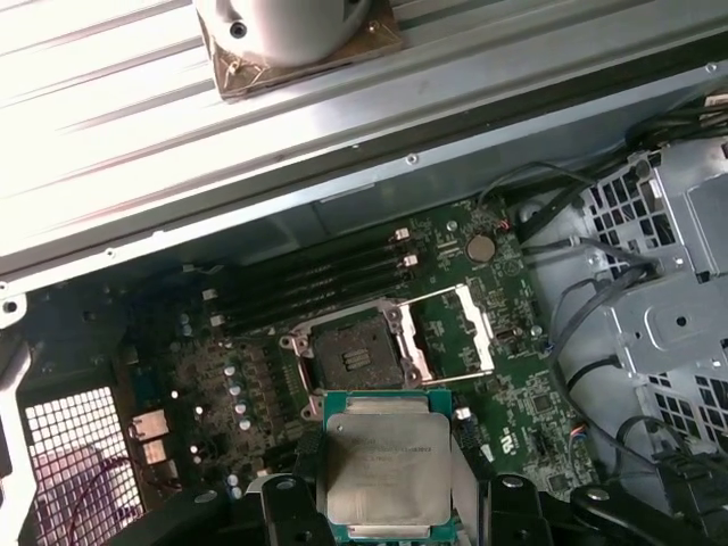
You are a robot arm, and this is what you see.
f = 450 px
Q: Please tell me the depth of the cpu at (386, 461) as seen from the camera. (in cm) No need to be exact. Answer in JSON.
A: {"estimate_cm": 15}
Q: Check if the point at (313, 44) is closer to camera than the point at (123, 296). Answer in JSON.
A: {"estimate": false}
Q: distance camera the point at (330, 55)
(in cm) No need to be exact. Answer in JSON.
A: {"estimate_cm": 37}
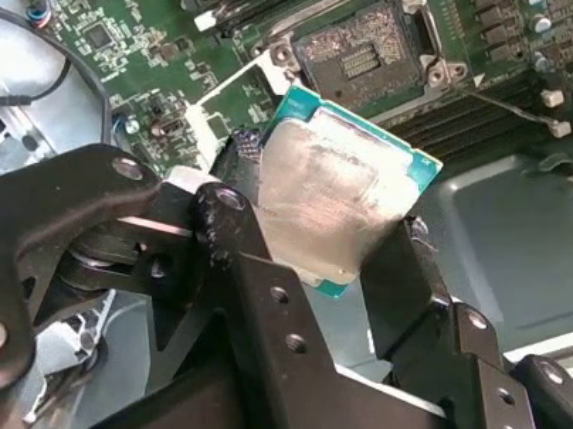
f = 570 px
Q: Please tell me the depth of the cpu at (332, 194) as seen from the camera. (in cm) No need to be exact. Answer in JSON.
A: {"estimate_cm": 15}
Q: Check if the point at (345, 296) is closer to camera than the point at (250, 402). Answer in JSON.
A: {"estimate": false}
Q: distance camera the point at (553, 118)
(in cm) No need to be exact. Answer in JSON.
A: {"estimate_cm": 31}
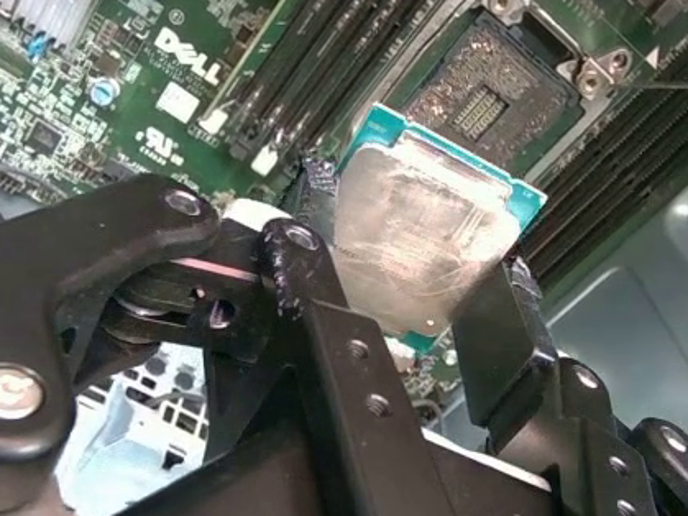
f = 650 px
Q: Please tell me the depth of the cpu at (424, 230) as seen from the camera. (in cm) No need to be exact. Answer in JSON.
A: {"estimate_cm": 14}
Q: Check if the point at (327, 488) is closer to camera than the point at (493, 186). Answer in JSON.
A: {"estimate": true}
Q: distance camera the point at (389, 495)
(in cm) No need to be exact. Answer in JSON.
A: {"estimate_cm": 7}
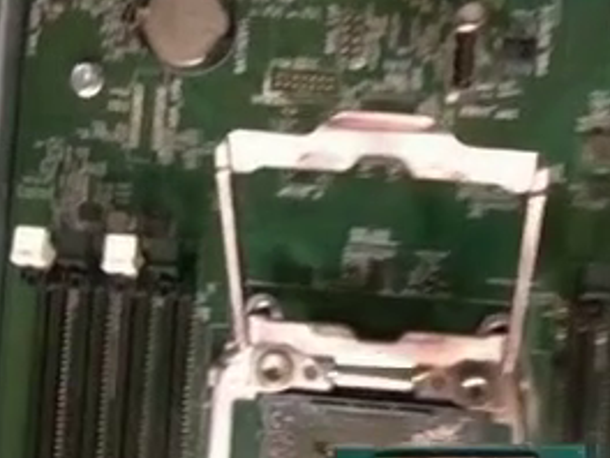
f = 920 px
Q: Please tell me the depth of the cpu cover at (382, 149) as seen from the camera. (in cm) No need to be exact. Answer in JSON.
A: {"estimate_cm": 21}
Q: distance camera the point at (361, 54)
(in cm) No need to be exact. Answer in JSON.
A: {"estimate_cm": 21}
